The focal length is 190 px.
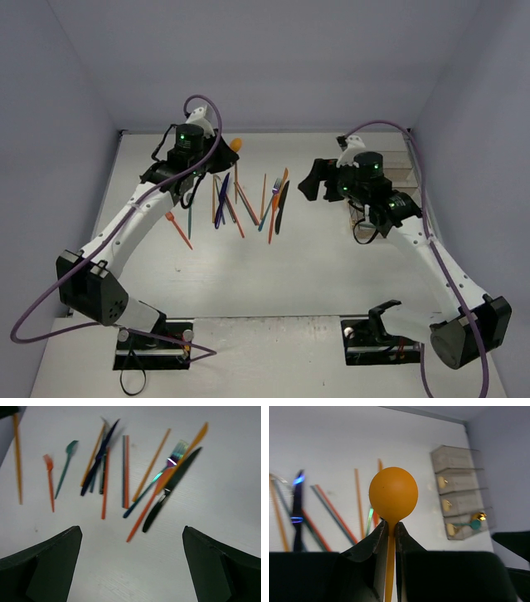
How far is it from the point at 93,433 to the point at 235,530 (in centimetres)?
42.0

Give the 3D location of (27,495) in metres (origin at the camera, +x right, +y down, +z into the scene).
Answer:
(-0.312, -0.025, 0.567)

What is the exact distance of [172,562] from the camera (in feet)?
1.21

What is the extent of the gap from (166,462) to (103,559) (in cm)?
26.0

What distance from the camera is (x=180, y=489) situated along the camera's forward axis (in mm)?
392

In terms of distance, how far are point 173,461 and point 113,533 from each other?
20.8 cm

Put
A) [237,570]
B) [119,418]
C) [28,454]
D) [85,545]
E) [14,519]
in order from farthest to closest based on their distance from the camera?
1. [28,454]
2. [14,519]
3. [119,418]
4. [85,545]
5. [237,570]

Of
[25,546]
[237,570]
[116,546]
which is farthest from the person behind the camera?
[25,546]

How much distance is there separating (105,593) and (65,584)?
32.4 cm

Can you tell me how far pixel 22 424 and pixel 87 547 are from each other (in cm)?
51.8

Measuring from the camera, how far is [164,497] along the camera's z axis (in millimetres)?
400

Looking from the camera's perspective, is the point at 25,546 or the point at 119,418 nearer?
the point at 119,418

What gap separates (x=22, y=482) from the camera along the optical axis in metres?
0.59

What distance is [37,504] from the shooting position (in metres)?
0.54

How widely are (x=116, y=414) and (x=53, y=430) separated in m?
0.22

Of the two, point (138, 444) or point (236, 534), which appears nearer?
point (236, 534)

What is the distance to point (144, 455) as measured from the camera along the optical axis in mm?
442

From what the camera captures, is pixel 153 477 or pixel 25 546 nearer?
pixel 153 477

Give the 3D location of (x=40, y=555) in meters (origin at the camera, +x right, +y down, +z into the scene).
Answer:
(-0.042, 0.024, 0.088)

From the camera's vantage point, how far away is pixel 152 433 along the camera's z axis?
444mm

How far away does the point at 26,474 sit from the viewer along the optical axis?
0.59m

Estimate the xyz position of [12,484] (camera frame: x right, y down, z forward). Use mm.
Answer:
(-385, -64, 608)

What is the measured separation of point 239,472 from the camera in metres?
0.35
